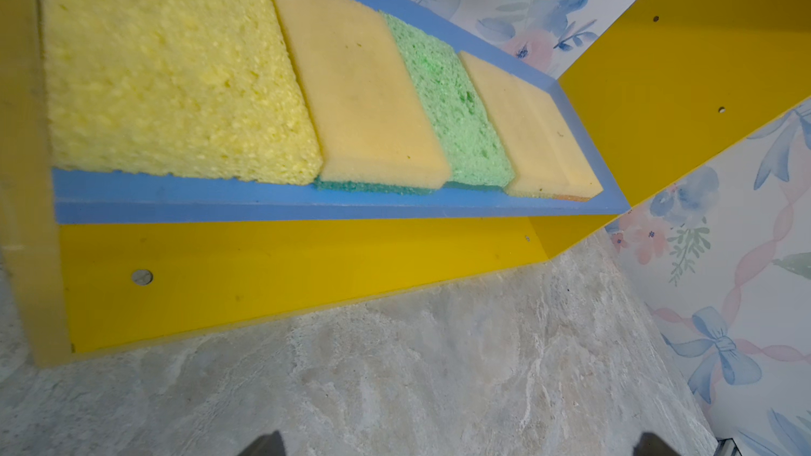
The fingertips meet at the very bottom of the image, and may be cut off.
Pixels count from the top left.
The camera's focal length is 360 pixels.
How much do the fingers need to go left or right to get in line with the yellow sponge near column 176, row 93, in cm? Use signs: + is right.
-9.3
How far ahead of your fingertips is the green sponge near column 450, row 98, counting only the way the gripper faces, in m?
0.195
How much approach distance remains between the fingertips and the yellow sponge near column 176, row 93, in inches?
2.8
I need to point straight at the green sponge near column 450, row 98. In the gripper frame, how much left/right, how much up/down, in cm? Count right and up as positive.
[-0.2, 6.2]
